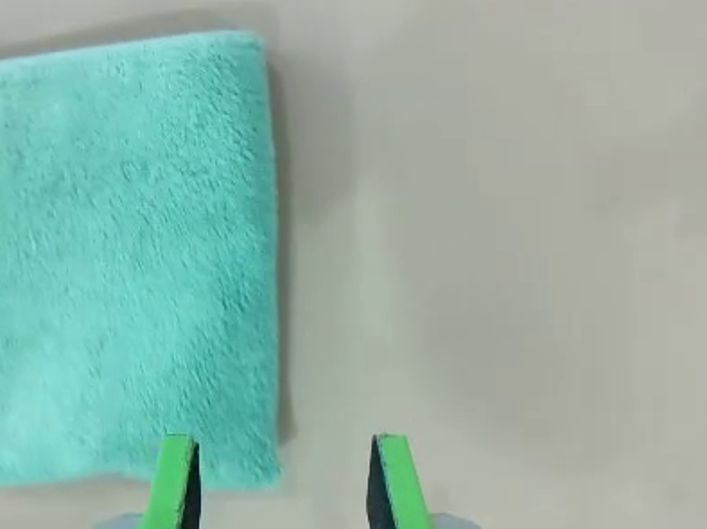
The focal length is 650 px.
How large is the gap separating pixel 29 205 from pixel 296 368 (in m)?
0.126

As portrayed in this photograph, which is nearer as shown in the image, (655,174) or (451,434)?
(655,174)

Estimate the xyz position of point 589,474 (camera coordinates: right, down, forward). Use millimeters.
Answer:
(104, 89, 260)

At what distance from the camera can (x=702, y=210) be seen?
0.235 m

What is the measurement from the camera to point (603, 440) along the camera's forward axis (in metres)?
0.257

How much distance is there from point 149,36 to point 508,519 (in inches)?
9.87

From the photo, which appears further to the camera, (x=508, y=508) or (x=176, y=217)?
(x=508, y=508)

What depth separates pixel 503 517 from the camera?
26.7 cm

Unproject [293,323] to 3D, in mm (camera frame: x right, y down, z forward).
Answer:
(-23, 23, 254)

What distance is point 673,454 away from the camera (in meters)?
0.256

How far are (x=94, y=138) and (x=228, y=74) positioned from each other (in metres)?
0.058

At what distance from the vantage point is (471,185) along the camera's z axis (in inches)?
9.41

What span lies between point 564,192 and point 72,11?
0.206 meters

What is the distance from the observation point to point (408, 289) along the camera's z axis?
248 mm

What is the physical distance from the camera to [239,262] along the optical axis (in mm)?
234

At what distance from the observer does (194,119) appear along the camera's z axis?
0.225 m
